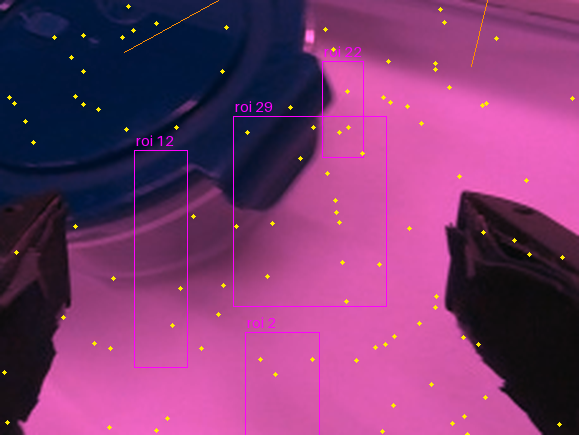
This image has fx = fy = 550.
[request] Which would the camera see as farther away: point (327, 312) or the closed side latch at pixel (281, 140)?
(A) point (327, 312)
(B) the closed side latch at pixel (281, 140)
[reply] A
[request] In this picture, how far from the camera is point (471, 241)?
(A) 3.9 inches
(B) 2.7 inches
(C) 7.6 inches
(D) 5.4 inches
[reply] A
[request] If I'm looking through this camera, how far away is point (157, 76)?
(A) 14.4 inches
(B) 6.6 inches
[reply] B
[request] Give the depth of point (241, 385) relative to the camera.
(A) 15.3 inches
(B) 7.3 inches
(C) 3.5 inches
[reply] B
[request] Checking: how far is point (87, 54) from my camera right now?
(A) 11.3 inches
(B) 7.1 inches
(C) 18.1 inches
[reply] B
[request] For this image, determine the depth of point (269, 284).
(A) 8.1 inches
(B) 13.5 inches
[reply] A
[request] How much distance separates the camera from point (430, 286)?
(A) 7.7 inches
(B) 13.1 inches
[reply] A
